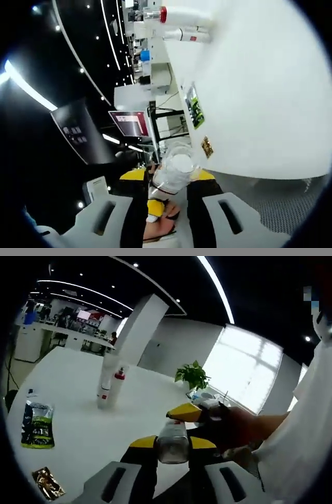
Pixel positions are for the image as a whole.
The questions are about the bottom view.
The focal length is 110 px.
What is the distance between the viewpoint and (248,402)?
6.209 ft

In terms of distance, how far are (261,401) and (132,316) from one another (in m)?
3.75

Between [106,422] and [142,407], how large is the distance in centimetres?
21.1

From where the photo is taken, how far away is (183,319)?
302.9cm

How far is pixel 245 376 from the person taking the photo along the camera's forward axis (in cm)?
199.7

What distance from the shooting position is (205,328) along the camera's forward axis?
8.552 feet

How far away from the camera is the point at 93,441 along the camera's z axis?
0.20 meters

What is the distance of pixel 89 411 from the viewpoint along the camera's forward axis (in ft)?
0.89

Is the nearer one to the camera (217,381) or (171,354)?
(217,381)

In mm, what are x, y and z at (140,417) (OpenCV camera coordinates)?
(-117, 120, 402)

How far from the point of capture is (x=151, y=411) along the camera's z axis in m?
0.49

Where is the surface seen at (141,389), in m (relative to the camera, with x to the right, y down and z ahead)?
(-0.191, 0.013, 0.687)

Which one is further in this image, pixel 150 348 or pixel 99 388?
pixel 150 348

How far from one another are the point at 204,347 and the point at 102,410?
2.73 meters

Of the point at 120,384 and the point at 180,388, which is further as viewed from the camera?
the point at 180,388

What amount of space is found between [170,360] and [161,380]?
6.346ft

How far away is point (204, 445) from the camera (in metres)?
0.08
